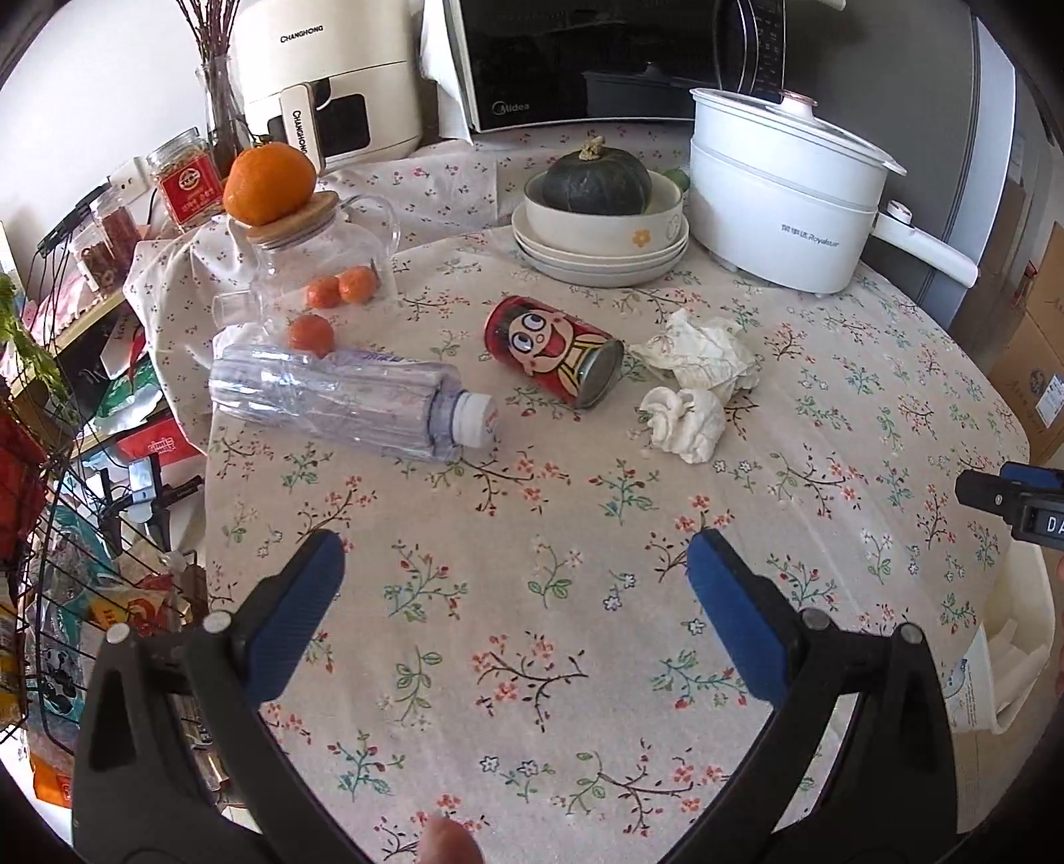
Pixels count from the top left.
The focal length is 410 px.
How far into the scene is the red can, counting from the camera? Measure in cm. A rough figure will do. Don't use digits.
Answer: twenty-five centimetres
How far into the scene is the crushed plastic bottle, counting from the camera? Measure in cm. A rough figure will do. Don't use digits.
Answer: twenty-five centimetres
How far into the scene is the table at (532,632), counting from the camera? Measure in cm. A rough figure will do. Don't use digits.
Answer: eighteen centimetres
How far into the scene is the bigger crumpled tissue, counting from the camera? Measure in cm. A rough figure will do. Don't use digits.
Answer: twenty-five centimetres
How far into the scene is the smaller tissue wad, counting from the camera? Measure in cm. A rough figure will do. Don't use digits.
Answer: twenty-three centimetres
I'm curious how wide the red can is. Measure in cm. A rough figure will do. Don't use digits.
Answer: five centimetres
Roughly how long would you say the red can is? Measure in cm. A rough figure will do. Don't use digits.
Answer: nine centimetres
